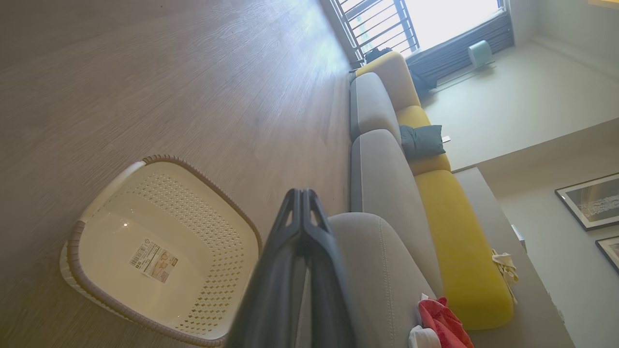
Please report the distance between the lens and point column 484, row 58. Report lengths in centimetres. 333.2 centimetres
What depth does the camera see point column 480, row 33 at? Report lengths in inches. 132.1 inches
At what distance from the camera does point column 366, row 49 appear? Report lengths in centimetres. 374.0 centimetres
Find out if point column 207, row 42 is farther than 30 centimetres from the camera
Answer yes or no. Yes
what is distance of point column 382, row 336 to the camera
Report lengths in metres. 0.468 metres
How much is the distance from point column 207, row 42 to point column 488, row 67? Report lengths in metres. 3.979 metres
